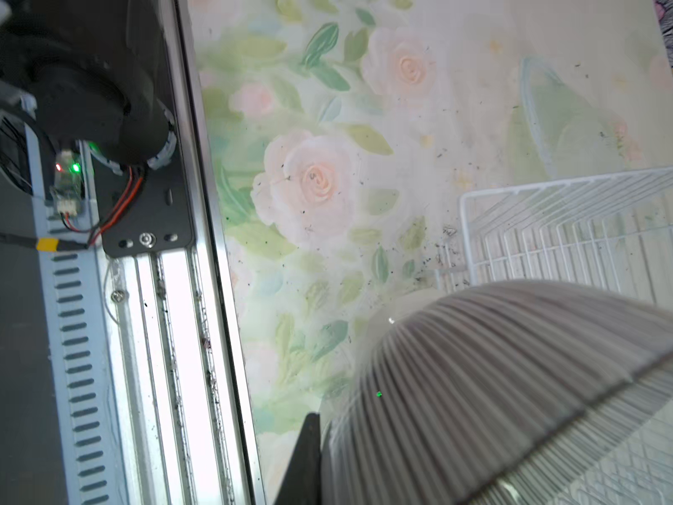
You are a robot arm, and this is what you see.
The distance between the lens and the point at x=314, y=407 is 26 centimeters.
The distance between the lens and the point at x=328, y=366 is 27 centimeters.
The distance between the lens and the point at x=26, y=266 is 23 centimeters.
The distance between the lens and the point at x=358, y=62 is 33 centimeters.
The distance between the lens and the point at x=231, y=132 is 28 centimeters.
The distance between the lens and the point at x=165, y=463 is 23 centimeters.
